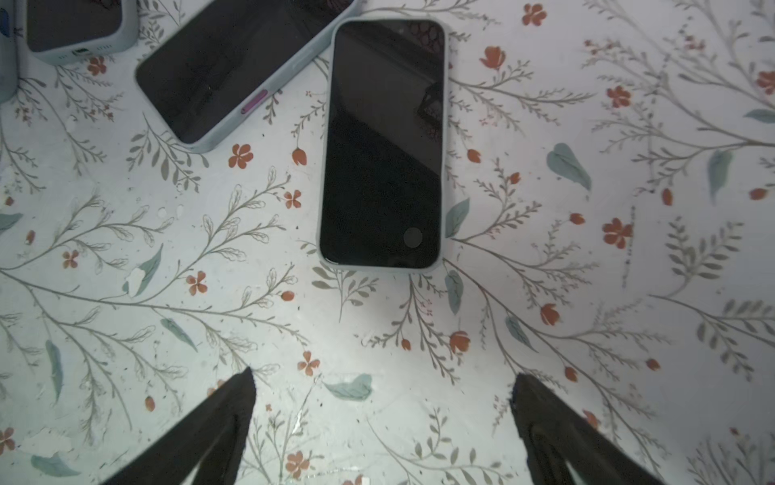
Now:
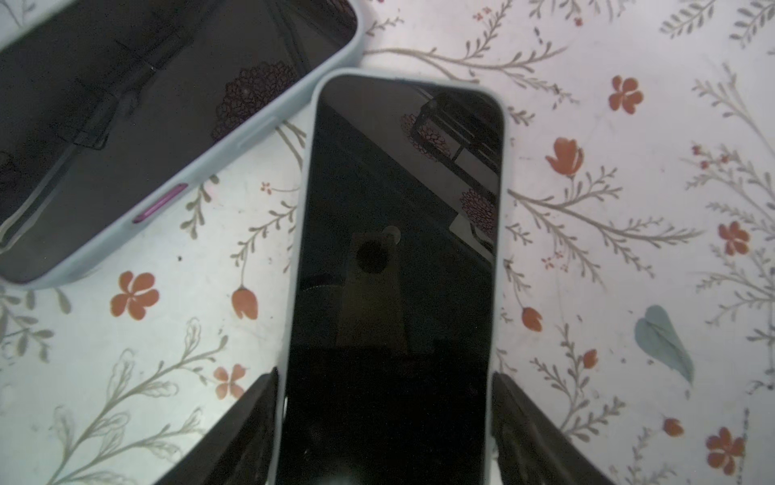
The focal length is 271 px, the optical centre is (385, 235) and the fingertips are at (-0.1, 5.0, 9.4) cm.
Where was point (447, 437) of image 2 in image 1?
[418, 217]
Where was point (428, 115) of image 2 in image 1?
[399, 38]
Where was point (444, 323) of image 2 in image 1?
[414, 158]
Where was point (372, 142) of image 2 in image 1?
[367, 57]
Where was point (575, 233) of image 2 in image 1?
[501, 102]
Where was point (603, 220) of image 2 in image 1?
[521, 93]
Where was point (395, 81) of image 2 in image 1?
[379, 22]
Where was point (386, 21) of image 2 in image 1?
out of view
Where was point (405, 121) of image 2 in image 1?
[386, 43]
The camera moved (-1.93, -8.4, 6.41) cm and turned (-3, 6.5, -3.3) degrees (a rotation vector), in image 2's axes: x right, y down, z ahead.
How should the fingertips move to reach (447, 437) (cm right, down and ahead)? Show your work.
Same point in image 1: (418, 217)
Lens distortion: small
Without the rotation = (418, 217) rotated by (3, -6.5, 3.3) degrees = (389, 204)
Disparity in y = 204 - 437 = -233 px
Pixels from centre = 204 - 235 = -31 px
Depth = (focal length * move down - pixels from centre * move ahead) / disparity = (271 * (-8.4) - (-31) * 6.41) / (-233) = (-2276.4 - (-198.71)) / (-233) = -2077.69 / (-233) = 8.9 cm
Right of the camera ~ 2.1 cm
Down from the camera ~ 6.2 cm
Offset = (right, down, depth) - fingertips = (2.1, 6.2, 8.9) - (-0.1, 5.0, 9.4) = (2.2, 1.2, -0.5) cm
Is that point where the fingertips would close? maybe
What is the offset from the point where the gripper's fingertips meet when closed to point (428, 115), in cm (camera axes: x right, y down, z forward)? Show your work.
Same point in image 1: (399, 38)
Lens distortion: small, but non-square pixels can throw off triangulation
Depth ~ 10.2 cm
Right of the camera ~ 1.6 cm
Down from the camera ~ -4.2 cm
Offset = (right, down, depth) - fingertips = (1.6, -4.2, 10.2) - (-0.1, 5.0, 9.4) = (1.7, -9.2, 0.8) cm
Is that point where the fingertips would close? no
